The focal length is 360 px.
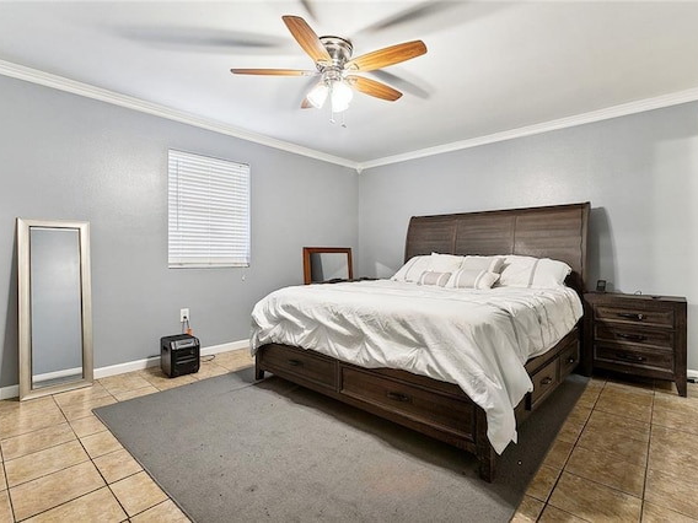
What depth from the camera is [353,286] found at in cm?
324

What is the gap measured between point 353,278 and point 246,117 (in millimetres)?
2696

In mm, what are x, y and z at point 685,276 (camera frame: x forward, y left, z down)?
(3065, -2937, 134)

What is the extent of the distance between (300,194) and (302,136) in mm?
771

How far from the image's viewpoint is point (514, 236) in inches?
153

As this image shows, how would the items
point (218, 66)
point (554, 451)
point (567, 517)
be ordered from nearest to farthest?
point (567, 517) → point (554, 451) → point (218, 66)

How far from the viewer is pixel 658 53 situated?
2.47 m

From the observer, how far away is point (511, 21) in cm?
216

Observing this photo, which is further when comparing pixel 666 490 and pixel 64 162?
pixel 64 162

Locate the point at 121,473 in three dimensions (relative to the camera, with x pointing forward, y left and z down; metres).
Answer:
(1.86, 1.16, 1.08)

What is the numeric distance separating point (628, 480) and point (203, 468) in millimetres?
2139

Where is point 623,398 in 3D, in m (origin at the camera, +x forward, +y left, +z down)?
(2.74, -2.14, 1.06)

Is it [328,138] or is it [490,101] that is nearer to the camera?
[490,101]

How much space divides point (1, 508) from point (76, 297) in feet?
6.00

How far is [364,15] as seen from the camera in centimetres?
212

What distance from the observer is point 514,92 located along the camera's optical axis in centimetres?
311

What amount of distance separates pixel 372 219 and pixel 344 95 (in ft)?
10.1

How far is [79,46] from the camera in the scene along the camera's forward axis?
251 cm

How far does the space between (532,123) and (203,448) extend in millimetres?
4196

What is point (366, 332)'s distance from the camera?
2277 millimetres

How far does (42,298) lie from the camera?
2.92 meters

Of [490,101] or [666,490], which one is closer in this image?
[666,490]

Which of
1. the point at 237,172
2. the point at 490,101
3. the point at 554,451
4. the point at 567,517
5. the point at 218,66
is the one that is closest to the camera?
the point at 567,517
